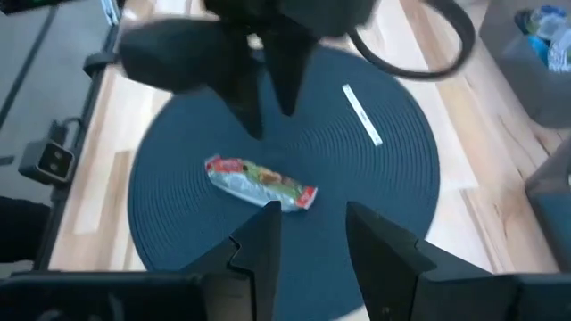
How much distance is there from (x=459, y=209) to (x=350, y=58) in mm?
244

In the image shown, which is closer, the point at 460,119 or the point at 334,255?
the point at 334,255

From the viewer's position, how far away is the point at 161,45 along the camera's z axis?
0.146 metres

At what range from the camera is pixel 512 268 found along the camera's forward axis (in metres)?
0.265

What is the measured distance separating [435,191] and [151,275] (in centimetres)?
32.3

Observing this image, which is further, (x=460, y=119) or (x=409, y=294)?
(x=460, y=119)

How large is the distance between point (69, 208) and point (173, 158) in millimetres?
147

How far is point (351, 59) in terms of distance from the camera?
0.410 metres

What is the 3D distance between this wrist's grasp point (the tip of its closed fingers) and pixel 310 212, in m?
0.210

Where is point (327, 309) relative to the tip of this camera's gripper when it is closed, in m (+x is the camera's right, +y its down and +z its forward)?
(0.029, 0.119, 0.162)

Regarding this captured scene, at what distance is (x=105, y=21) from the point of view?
550 millimetres

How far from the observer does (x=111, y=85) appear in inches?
18.28

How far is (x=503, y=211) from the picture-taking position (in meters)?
0.288

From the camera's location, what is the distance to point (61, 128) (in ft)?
1.307

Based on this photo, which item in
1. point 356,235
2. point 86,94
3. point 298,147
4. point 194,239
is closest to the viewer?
point 356,235

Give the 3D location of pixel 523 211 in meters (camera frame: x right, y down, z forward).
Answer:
(0.235, 0.049, 0.285)

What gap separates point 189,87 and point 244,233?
0.103 metres

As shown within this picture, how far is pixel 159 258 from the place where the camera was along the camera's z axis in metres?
0.318

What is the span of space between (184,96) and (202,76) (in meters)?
0.298

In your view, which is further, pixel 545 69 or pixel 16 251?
pixel 16 251

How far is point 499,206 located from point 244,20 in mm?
297

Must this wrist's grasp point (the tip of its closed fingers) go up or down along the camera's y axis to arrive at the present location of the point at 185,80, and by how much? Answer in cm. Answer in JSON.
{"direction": "up", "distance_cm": 6.1}

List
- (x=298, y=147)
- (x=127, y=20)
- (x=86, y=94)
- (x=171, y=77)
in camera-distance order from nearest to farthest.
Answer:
(x=171, y=77) → (x=298, y=147) → (x=86, y=94) → (x=127, y=20)

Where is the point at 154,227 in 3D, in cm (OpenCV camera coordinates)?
(-15.2, 7.5, 33.6)

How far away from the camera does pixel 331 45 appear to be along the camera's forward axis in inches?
16.84

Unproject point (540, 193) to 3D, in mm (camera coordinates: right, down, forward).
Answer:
(240, 29, 272)

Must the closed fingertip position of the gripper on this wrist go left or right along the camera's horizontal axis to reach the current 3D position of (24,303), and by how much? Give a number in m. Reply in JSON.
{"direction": "left", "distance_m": 0.044}
